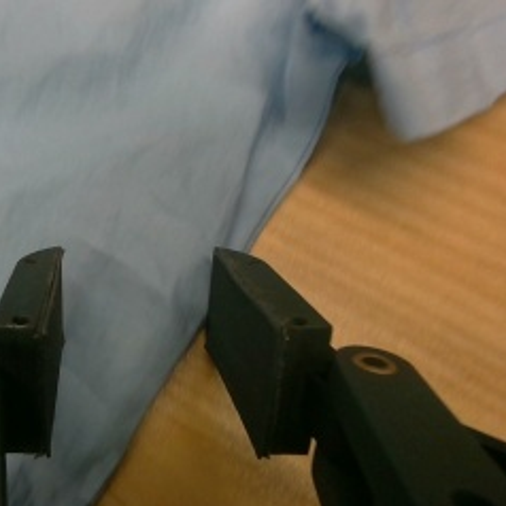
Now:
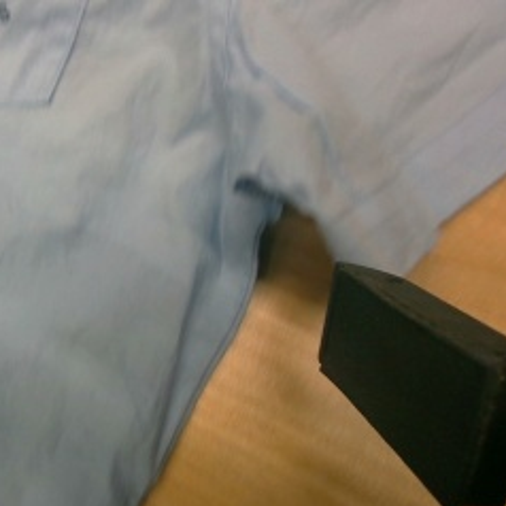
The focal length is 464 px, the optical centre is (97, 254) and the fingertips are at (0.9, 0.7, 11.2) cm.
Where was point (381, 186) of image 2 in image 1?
[448, 34]
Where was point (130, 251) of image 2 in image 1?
[193, 86]
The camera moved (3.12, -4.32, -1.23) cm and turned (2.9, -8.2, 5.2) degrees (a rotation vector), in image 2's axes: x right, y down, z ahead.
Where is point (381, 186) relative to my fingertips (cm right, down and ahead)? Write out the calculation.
In image 1: (448, 34)
Lens distortion: small
Without the rotation = (448, 34) rotated by (-2.9, 8.2, -5.2) degrees = (530, 0)
Disparity in y = 0 - 186 = -186 px
Pixels from centre = 0 - 254 = -254 px
Depth = (focal length * move down - pixels from centre * move ahead) / disparity = (464 * (-4.32) - (-254) * (-1.23)) / (-186) = (-2004.48 - 312.42) / (-186) = -2316.9 / (-186) = 12.5 cm
Right of the camera = (x - centre x) * depth / focal length = (381 - 97) * 12.5 / 464 = 7.7 cm
Down from the camera = (y - centre y) * depth / focal length = (186 - 254) * 12.5 / 464 = -1.8 cm
From the fingertips = (right, down, depth) - fingertips = (7.7, -1.8, 12.5) - (0.9, 0.7, 11.2) = (6.8, -2.5, 1.3) cm
Between the fingers? no
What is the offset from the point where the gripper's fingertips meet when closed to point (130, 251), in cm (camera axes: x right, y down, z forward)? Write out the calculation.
In image 1: (193, 86)
Lens distortion: small
Without the rotation = (193, 86) rotated by (-2.9, 8.2, -5.2) degrees = (247, 95)
Disparity in y = 95 - 251 = -156 px
Pixels from centre = 95 - 254 = -159 px
Depth = (focal length * move down - pixels from centre * move ahead) / disparity = (464 * (-4.32) - (-159) * (-1.23)) / (-156) = (-2004.48 - 195.57) / (-156) = -2200.05 / (-156) = 14.1 cm
Right of the camera = (x - centre x) * depth / focal length = (130 - 97) * 14.1 / 464 = 1.0 cm
Down from the camera = (y - centre y) * depth / focal length = (251 - 254) * 14.1 / 464 = -0.1 cm
From the fingertips = (right, down, depth) - fingertips = (1.0, -0.1, 14.1) - (0.9, 0.7, 11.2) = (0.1, -0.8, 2.9) cm
Between the fingers? no
